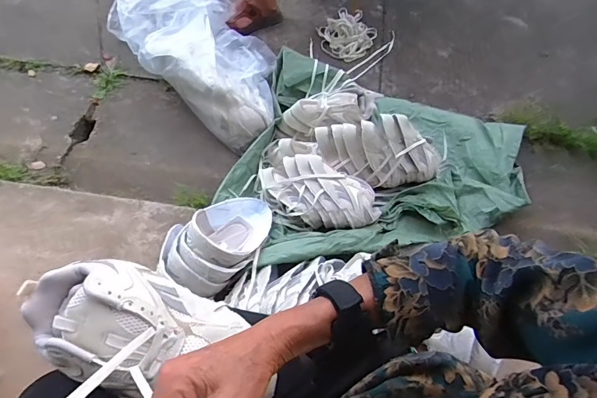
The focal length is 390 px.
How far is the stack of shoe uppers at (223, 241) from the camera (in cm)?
78.8
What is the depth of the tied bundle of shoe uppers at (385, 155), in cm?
89.7
